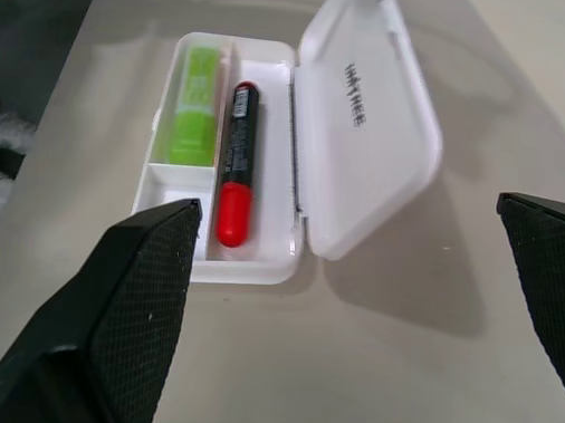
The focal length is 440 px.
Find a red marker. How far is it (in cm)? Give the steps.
Pixel: (236, 195)
Edge pixels: (225, 162), (252, 166)
Size in the image = √((252 - 225)² + (166 - 162)²) = 27 px
True size ≈ 1.6 cm
Depth = focal length · true size / size in the image = 440 · 1.6 / 27 = 26.1 cm
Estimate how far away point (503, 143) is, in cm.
32.5
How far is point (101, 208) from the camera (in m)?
0.237
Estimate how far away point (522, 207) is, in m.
0.094
